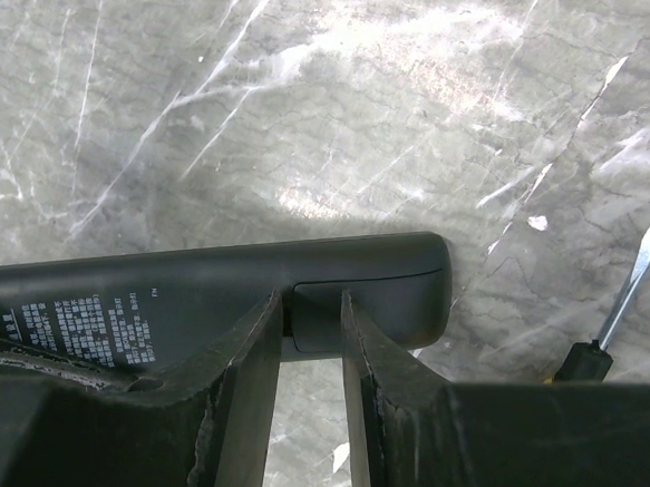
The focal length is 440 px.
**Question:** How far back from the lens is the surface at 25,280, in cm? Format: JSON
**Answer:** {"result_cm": 14}

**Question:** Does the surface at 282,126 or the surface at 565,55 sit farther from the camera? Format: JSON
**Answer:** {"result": "surface at 282,126"}

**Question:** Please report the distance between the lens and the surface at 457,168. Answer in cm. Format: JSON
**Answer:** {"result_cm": 17}

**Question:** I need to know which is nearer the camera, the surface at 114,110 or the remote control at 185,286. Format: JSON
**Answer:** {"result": "remote control at 185,286"}

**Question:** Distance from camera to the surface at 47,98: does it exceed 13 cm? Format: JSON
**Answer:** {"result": true}

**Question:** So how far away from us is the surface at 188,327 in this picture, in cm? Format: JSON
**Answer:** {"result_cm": 15}

